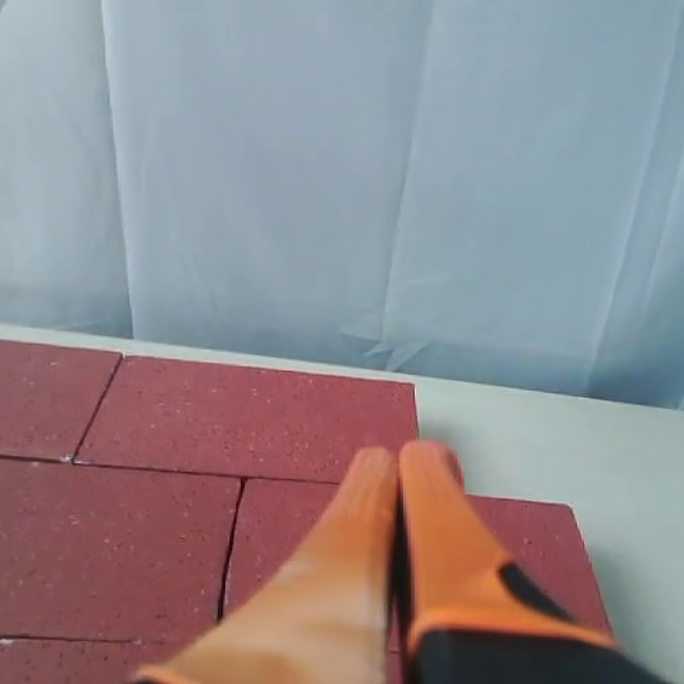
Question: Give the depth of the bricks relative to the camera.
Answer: 0.540m

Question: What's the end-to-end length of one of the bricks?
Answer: 0.235m

